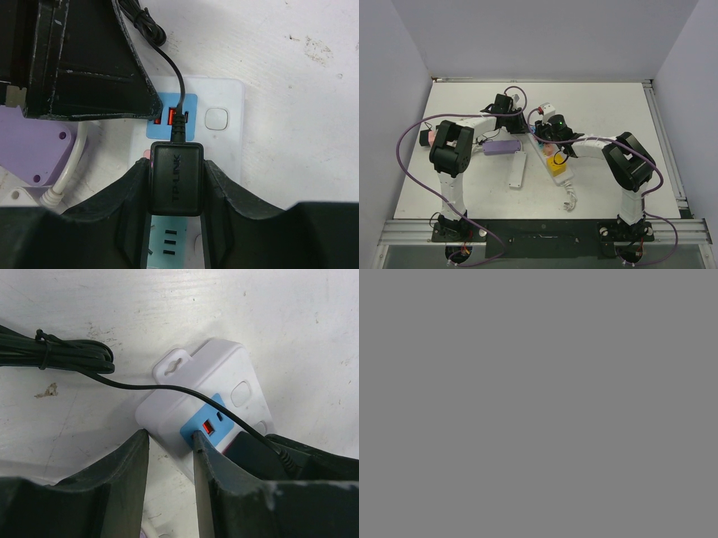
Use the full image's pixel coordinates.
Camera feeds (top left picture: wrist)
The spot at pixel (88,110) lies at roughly 0.13 m from the camera.
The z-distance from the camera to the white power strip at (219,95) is 0.17 m.
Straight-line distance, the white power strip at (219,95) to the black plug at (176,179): 0.08 m.
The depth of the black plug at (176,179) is 0.12 m.
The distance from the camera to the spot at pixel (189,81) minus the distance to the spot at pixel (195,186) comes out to 0.05 m.
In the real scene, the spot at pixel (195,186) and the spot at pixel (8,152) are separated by 0.15 m, point to point.
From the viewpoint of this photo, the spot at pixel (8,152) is 0.18 m away.
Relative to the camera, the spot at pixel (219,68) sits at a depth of 0.20 m.
